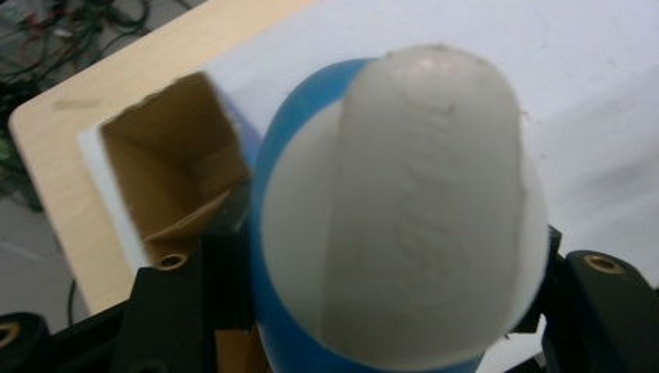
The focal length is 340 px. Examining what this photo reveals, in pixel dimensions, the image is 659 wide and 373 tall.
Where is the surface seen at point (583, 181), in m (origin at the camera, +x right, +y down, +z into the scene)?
(0.297, -0.007, 0.392)

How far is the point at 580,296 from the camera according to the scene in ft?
0.217

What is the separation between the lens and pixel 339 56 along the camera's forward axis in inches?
16.81

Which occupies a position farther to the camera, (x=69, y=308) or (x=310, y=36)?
(x=69, y=308)

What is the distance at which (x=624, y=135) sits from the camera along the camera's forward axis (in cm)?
39.5

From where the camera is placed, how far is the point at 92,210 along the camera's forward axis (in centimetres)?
43.9

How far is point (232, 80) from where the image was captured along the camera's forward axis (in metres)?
0.432

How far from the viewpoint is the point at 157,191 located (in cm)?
30.6

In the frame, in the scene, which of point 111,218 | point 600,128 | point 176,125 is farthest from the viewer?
point 111,218

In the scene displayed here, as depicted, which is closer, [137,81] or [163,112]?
[163,112]

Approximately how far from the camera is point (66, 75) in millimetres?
1145

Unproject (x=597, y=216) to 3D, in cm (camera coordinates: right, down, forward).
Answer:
(31.0, 3.5, 38.7)

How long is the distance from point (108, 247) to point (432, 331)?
0.483 meters

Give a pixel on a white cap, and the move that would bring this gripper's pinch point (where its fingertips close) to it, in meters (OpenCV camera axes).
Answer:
(404, 210), offset (0.003, -0.003, -0.056)

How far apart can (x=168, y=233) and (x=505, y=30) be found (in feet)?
1.452

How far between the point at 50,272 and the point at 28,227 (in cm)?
16.6

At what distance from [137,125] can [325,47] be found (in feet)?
0.813

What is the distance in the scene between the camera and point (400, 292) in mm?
60
